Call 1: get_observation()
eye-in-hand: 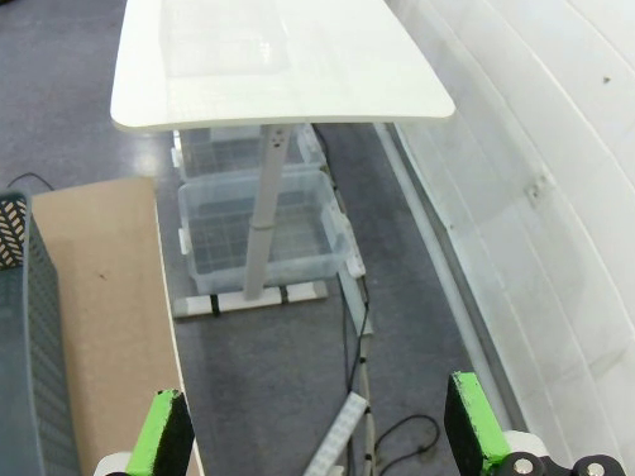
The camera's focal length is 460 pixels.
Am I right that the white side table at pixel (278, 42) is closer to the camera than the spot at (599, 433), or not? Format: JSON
{"estimate": true}

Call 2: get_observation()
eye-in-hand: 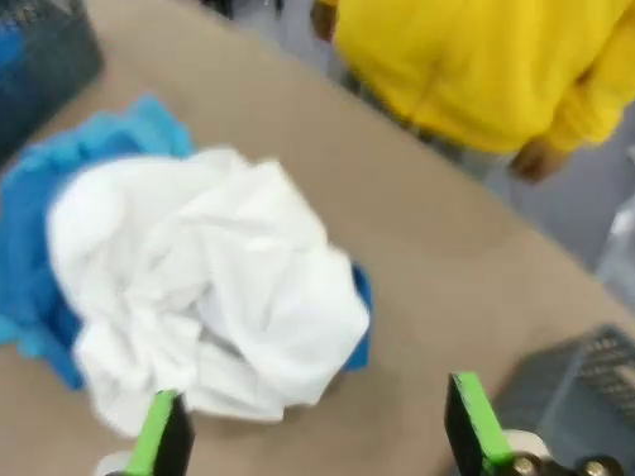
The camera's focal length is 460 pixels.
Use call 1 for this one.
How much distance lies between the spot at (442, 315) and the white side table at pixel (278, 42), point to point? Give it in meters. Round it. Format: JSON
{"estimate_m": 1.1}

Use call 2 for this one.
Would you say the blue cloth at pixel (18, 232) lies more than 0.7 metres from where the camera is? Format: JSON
{"estimate": false}

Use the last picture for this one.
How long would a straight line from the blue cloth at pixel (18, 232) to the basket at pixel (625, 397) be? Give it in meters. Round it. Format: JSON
{"estimate_m": 0.6}

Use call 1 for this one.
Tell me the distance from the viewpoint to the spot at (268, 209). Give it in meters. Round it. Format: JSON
{"estimate_m": 1.1}

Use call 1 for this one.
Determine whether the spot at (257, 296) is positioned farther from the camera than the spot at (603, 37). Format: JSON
{"estimate": true}

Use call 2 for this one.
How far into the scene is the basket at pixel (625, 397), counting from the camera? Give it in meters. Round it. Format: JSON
{"estimate_m": 0.4}

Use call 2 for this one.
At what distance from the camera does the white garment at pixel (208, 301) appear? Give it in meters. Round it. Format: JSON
{"estimate_m": 0.3}

